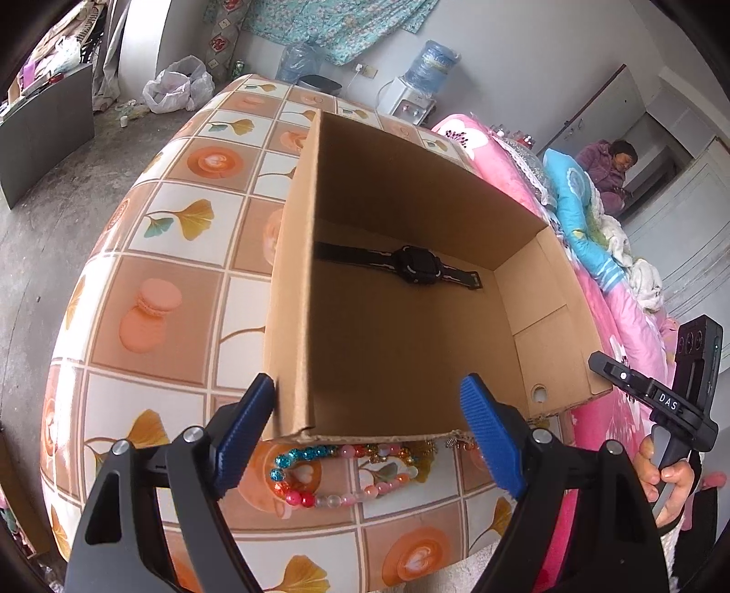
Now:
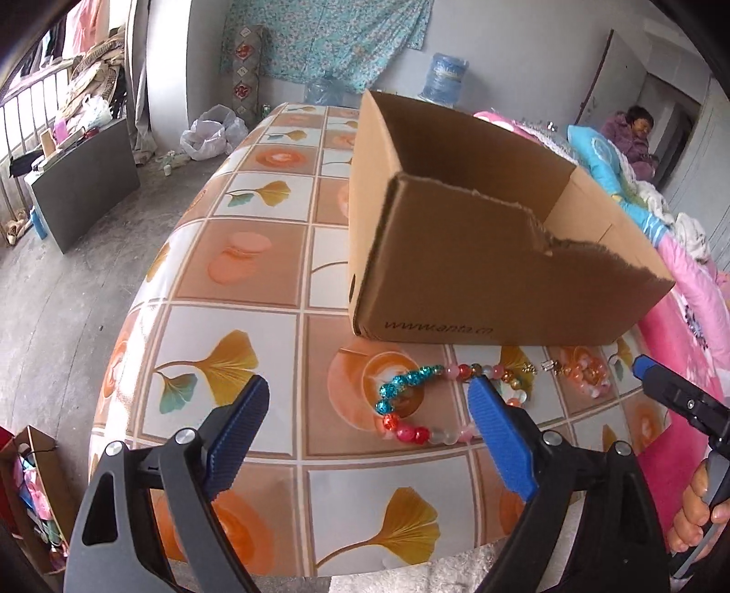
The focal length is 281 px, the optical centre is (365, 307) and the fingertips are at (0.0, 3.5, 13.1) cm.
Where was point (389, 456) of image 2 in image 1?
[286, 532]
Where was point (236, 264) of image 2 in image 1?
[146, 325]
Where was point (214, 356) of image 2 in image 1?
[132, 436]
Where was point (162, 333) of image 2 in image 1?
[84, 403]
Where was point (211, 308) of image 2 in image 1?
[123, 381]
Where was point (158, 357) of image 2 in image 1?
[85, 428]
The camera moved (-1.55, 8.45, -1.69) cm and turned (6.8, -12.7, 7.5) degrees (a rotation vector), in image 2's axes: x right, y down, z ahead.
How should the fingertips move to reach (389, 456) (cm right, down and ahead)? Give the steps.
Same point in image 1: (286, 532)
Lens distortion: too large to triangulate
Depth ≈ 14.0 cm
Right of the camera ≈ 1.3 cm
Down from the camera ≈ 8.3 cm
Offset = (right, down, depth) - fingertips = (1.3, 8.3, 14.0) - (0.0, 3.5, 13.1) = (1.3, 4.8, 0.9) cm
Would closing now pinch that exact spot? no
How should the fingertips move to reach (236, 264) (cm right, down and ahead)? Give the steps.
Same point in image 1: (146, 325)
Lens distortion: too large to triangulate
Depth ≈ 20.1 cm
Right of the camera ≈ -10.0 cm
Down from the camera ≈ -3.4 cm
Offset = (right, down, depth) - fingertips = (-10.0, -3.4, 20.1) - (0.0, 3.5, 13.1) = (-10.0, -6.9, 7.0) cm
Would closing now pinch that exact spot? no
